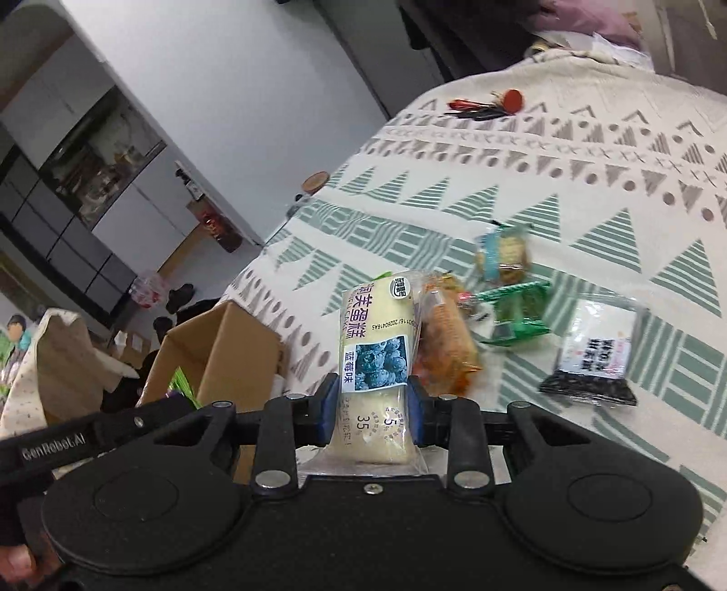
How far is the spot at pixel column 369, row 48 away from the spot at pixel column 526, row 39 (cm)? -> The spot at pixel column 526, row 39 lies at a distance from the spot at pixel column 369, row 48 of about 94.6cm.
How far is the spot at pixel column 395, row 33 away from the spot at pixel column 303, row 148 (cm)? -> The spot at pixel column 303, row 148 lies at a distance from the spot at pixel column 395, row 33 of about 67.9cm.
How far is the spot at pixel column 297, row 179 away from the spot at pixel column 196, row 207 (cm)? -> The spot at pixel column 196, row 207 lies at a distance from the spot at pixel column 297, row 179 of about 84.0cm.
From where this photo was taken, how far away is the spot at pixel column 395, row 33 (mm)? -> Seen from the camera, the spot at pixel column 395, row 33 lies at a depth of 1089mm.
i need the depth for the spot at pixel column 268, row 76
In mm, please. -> Looking through the camera, the spot at pixel column 268, row 76 is about 1203mm away.
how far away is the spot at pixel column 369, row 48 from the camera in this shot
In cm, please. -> The estimated depth of the spot at pixel column 369, row 48 from the camera is 125.7cm.
